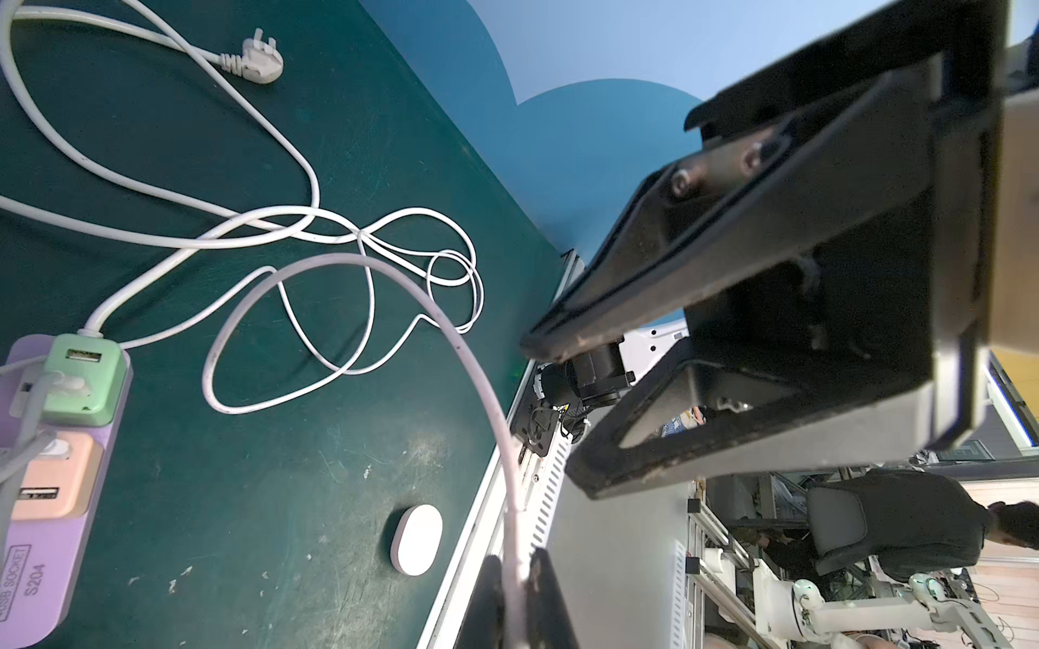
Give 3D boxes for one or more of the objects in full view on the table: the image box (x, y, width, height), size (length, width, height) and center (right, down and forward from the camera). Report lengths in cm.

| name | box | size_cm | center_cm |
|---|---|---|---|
| white power plug | [220, 28, 64, 56] | [4.6, 3.4, 2.9] | [-26.3, -24.1, 37.7] |

